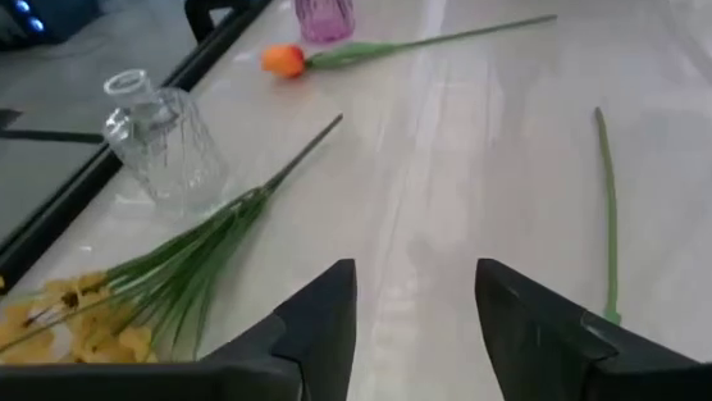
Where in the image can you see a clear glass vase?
(156,135)

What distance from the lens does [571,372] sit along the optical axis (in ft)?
0.197

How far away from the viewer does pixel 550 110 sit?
0.353 metres

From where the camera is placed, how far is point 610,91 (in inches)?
14.04

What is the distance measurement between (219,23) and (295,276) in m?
0.421

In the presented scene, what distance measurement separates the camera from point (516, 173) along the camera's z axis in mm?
310

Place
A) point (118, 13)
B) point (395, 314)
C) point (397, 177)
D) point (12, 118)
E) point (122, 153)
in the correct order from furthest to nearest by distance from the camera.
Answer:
1. point (118, 13)
2. point (12, 118)
3. point (397, 177)
4. point (122, 153)
5. point (395, 314)

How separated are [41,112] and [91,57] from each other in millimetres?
581

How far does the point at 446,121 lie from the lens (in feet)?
1.203

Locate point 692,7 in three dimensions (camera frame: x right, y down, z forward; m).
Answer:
(0.364, -0.209, 0.429)

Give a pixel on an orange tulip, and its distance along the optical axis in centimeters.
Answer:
[284, 60], 43.6 centimeters

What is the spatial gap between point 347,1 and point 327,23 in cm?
3.6

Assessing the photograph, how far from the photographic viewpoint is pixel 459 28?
18.68 inches

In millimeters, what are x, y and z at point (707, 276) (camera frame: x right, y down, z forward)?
(208, 45, 231)

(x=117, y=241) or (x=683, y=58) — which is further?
(x=683, y=58)

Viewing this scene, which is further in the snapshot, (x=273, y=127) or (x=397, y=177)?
(x=273, y=127)

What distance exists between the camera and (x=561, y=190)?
0.292 m

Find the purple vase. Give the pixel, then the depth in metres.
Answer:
(323, 3), 0.478 metres

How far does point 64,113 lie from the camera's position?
2241 millimetres

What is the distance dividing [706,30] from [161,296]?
542 millimetres
